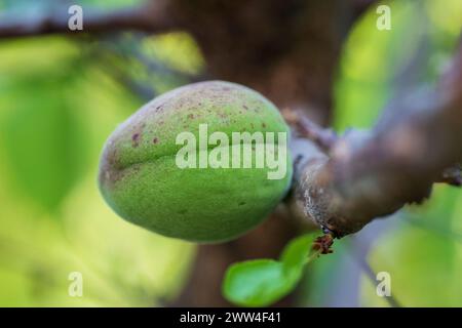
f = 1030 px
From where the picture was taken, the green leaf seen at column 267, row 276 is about 19.0 centimeters away.
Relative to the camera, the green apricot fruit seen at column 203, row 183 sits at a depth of 17.7 centimeters.
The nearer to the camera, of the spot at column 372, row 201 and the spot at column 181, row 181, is the spot at column 372, row 201.
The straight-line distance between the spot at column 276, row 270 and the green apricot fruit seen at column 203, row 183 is 2.5 centimeters.
